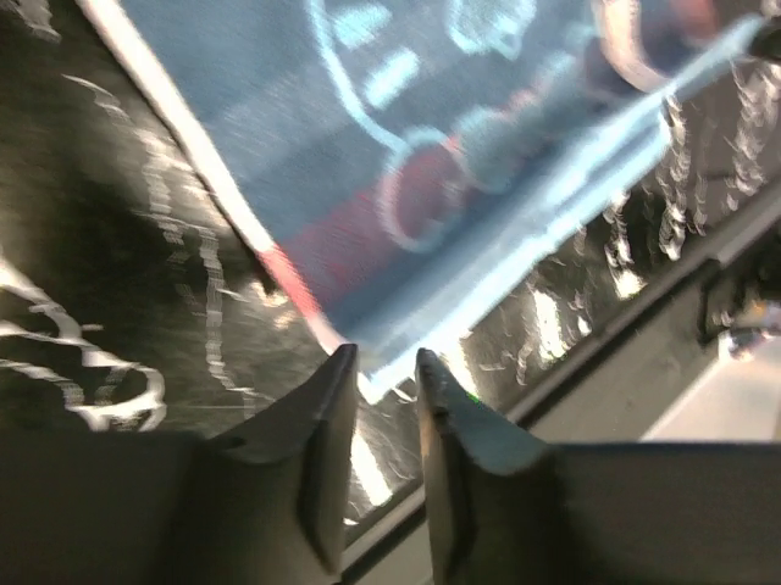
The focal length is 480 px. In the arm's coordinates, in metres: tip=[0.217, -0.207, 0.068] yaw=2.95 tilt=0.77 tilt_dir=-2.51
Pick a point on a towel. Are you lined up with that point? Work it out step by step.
Towel: at (403, 151)
Where the gripper would land if it went straight down: (307, 304)
Offset right in the picture: about 0.045 m
Offset up in the picture: about 0.060 m
Picture right, in the arm's axes = (cos(yaw), sin(yaw)) = (cos(2.95), sin(2.95)) = (-0.982, 0.190)
Picture up, in the arm's axes = (-sin(yaw), cos(yaw)) = (-0.190, -0.982)
Move = offset right * picture right + offset up * picture up = 0.045 * (-0.982, 0.190) + 0.060 * (-0.190, -0.982) = (-0.056, -0.050) m
Goal = tip + move = (0.217, -0.207) + (-0.056, -0.050) = (0.161, -0.257) m
Distance to move = sqrt((-0.056)^2 + (-0.050)^2) = 0.075 m
Lined up (within 0.02 m)? 0.075 >= 0.02, so no
